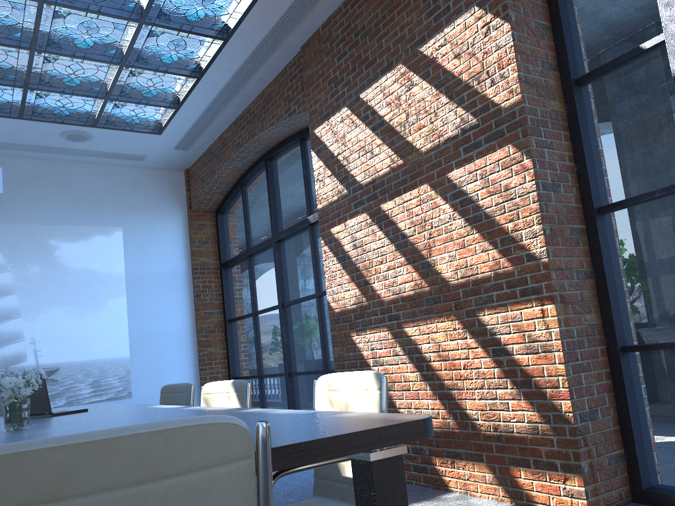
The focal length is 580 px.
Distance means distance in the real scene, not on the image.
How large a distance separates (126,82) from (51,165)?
8.10 feet

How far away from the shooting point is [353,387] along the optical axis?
2409 millimetres

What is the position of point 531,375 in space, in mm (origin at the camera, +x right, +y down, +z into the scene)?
(1131, 577, 3404)

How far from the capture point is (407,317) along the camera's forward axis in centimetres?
436

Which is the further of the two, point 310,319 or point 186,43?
point 310,319

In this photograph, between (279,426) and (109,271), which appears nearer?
(279,426)

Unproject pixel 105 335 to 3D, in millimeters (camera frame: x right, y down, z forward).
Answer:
(-3083, 782, 7772)

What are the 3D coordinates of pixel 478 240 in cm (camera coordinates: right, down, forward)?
(90, -23, 374)

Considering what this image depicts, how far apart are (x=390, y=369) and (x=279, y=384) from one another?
300 cm

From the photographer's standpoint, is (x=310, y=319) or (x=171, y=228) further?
(x=171, y=228)

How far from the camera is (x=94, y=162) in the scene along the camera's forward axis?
316 inches

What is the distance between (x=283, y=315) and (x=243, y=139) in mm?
2154

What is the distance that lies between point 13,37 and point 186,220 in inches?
151

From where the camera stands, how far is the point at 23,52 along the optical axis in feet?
17.3

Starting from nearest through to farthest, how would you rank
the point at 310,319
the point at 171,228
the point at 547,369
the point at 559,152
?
the point at 547,369
the point at 559,152
the point at 310,319
the point at 171,228

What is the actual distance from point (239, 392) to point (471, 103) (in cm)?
234

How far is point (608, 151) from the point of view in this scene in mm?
3485

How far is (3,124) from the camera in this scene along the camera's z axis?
6606mm

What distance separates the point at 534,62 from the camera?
3.56m

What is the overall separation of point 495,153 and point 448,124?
0.49 metres

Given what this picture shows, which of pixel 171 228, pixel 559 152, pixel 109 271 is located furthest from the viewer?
pixel 171 228

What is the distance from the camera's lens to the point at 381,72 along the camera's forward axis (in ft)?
15.0

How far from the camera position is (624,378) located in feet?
11.0
